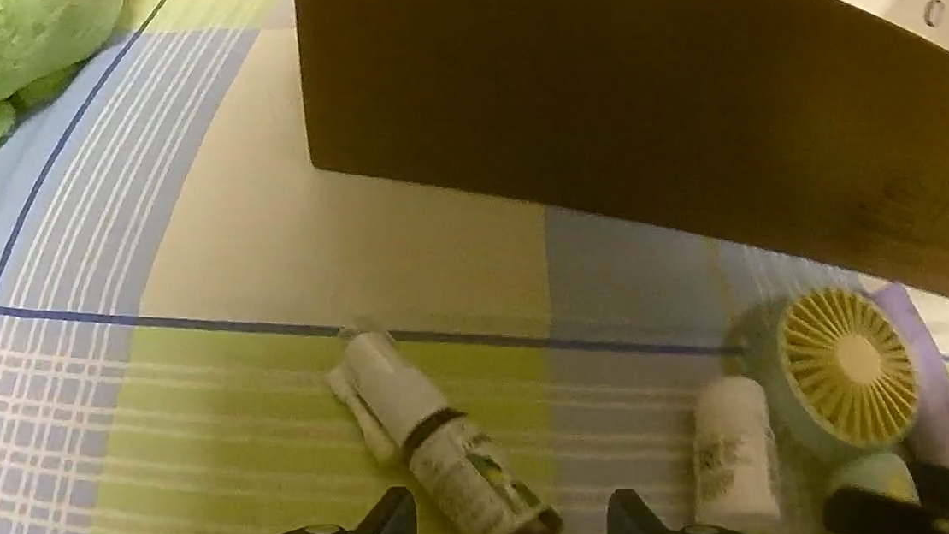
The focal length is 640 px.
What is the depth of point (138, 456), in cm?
17.5
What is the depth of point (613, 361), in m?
0.219
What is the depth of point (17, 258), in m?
0.197
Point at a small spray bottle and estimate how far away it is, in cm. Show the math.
Position in the image: (408, 419)
Opposite edges: (415, 476), (471, 421)
Apparent size = √((471 - 415)² + (476 - 421)²) = 78 px
Physical size ≈ 2.2 cm
Depth = focal length · physical size / apparent size = 640 · 2.2 / 78 = 18.1 cm
